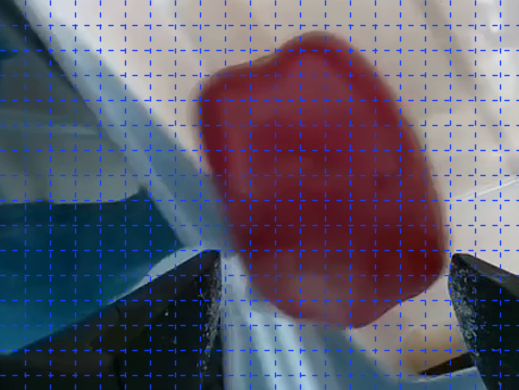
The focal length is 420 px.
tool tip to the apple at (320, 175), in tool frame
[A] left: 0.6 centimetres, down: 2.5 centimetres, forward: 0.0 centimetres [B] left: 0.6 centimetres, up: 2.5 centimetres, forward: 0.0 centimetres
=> [B]
